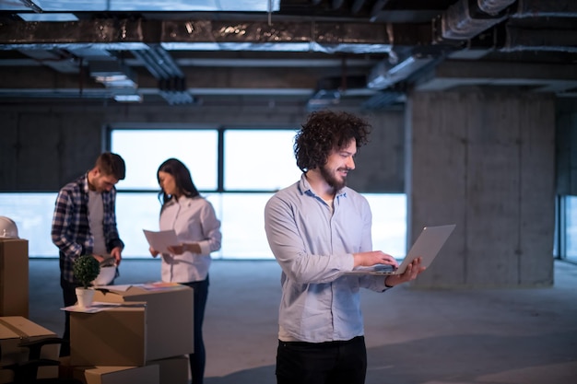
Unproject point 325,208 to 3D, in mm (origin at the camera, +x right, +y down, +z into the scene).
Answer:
(129, 57, 2354)

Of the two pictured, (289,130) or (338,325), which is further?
(289,130)

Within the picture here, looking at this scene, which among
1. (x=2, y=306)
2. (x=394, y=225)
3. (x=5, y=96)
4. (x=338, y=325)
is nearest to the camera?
(x=338, y=325)

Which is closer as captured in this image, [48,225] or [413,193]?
[413,193]

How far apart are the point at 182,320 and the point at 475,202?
579 centimetres

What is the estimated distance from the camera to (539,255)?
8.76 meters

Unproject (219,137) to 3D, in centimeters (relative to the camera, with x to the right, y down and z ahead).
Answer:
(-124, -98, 1225)

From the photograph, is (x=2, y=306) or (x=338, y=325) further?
(x=2, y=306)

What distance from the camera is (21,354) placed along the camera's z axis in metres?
2.94

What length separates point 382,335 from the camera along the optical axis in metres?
6.06

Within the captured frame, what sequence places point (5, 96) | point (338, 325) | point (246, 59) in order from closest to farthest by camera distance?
point (338, 325) → point (246, 59) → point (5, 96)

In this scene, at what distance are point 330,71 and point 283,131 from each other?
285 centimetres

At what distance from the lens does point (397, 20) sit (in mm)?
6426

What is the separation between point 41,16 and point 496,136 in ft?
19.4

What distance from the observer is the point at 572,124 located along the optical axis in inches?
449

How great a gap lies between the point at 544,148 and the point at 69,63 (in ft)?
19.5

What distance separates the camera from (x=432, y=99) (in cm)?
867

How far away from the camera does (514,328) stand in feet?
20.9

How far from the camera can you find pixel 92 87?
9.30 m

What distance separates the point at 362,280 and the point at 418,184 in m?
6.38

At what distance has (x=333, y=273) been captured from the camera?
218 cm

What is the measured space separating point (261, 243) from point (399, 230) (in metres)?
2.61

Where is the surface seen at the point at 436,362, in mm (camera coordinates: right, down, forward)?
(1117, 1287, 5141)
